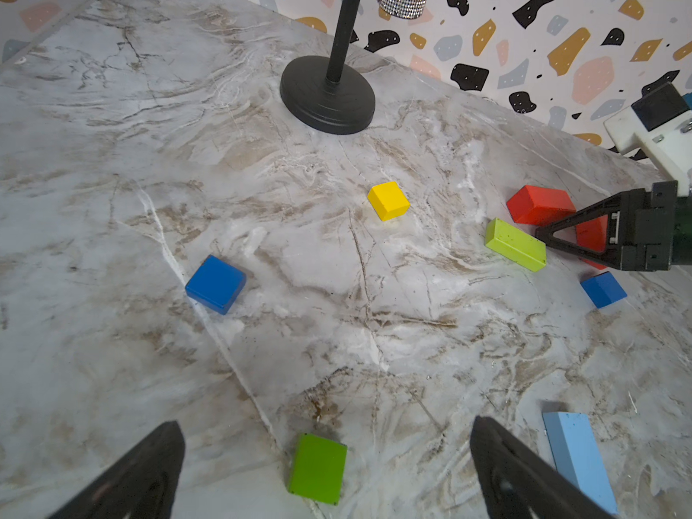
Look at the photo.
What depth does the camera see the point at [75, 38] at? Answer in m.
0.289 m
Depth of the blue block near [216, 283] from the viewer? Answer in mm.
200 mm
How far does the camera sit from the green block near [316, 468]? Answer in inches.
6.6 in
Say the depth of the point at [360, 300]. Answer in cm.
24.5 cm
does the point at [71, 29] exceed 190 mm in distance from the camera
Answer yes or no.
Yes
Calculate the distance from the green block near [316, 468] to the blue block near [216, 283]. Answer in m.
0.128 m
